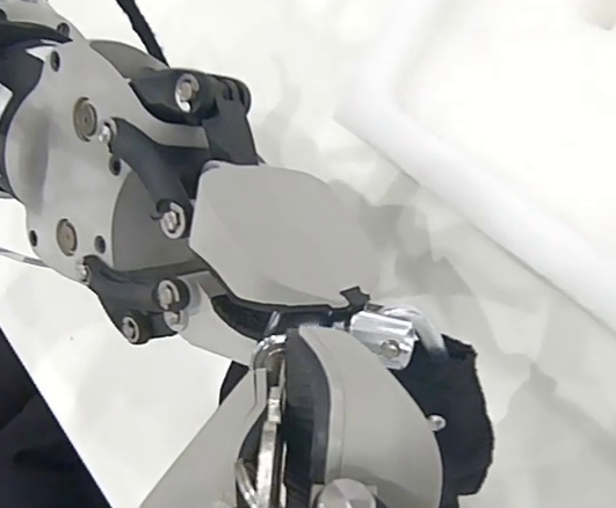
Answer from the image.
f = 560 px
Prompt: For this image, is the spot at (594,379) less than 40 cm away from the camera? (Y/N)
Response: Y

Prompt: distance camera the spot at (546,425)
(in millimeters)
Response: 210

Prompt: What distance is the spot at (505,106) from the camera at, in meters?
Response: 0.205

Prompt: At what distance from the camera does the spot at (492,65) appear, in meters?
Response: 0.210

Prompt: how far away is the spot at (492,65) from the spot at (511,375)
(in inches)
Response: 4.6

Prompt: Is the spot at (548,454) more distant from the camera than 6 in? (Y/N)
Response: Y

